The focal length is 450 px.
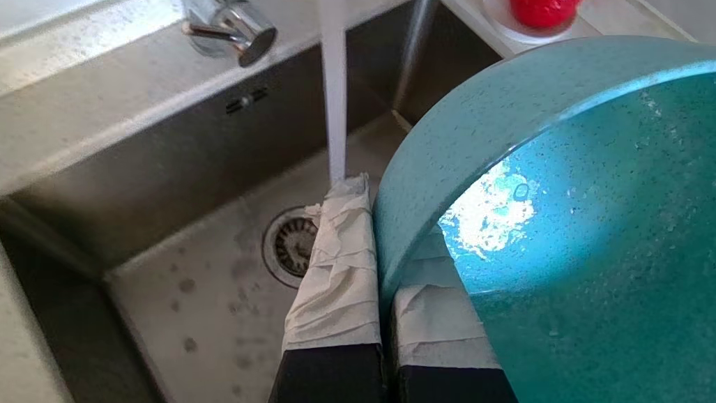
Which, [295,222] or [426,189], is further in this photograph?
[295,222]

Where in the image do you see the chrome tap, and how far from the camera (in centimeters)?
(226, 16), 37.4 centimeters

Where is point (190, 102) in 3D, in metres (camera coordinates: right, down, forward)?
(-0.162, -0.096, 0.427)

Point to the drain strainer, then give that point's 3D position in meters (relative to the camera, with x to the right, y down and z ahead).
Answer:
(287, 242), at (-0.095, 0.055, 0.597)

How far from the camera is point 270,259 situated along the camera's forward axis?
1.913 feet

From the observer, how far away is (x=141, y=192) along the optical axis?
18.57 inches

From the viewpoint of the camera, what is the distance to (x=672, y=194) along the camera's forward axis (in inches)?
6.66

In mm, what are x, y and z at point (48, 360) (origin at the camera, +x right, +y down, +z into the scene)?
(-223, 114, 304)

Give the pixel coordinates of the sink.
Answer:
(194, 307)

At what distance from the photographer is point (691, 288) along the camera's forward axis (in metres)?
0.170

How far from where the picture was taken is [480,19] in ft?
1.671

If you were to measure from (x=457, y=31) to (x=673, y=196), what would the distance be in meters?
0.410

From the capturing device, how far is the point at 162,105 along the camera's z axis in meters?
0.415

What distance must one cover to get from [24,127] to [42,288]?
14.5cm

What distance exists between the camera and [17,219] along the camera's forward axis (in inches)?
14.90

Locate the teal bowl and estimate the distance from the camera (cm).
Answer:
(583,250), 18.7 cm

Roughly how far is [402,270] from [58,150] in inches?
15.65

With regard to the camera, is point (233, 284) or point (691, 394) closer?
point (691, 394)

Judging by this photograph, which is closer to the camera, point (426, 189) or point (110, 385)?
point (426, 189)

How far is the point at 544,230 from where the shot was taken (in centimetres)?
18.4

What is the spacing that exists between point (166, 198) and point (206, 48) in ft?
0.578
